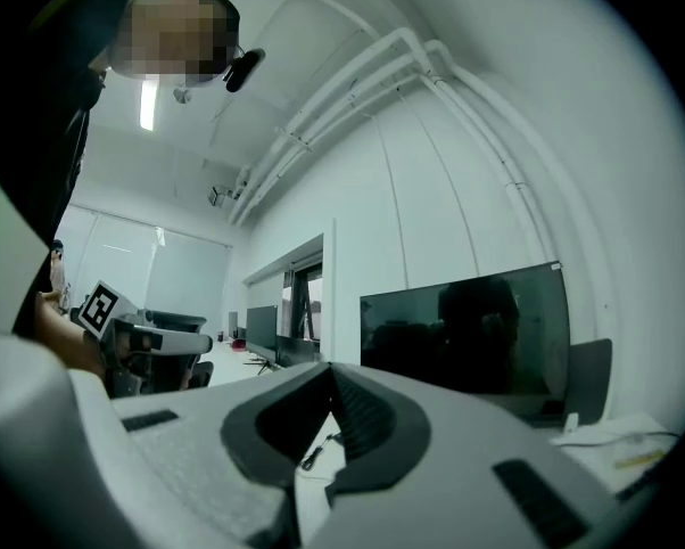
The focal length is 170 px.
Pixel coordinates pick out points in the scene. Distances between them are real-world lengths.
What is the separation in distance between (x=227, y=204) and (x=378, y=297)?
10.197 feet

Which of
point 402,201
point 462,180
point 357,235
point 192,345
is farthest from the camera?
point 357,235

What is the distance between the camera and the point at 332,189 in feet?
4.443

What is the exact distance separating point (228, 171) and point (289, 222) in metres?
2.340

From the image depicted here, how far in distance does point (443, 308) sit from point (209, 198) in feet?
11.593

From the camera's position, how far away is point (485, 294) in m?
0.360

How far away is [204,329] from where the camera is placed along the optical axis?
2.084 m

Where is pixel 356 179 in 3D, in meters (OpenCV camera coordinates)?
(0.107, -0.702, 1.177)

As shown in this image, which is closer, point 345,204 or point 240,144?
point 345,204

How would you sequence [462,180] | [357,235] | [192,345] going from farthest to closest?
[357,235] → [462,180] → [192,345]

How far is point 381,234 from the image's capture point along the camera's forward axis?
36.58 inches

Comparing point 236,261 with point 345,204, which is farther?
point 236,261

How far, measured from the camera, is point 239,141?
2027 mm

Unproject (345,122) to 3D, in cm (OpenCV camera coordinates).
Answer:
(4.0, -160.9, 148.0)

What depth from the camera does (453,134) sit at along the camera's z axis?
70.8cm

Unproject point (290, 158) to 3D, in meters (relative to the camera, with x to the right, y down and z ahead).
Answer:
(-0.553, -1.258, 1.622)

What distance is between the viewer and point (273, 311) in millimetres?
1035

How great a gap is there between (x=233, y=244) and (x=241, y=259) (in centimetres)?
29.7

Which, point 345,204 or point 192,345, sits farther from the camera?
point 345,204

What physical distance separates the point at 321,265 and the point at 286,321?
28.59 inches

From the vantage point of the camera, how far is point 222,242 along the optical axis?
8.235 ft

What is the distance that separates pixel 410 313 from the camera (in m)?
0.500

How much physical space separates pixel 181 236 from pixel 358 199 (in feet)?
9.092
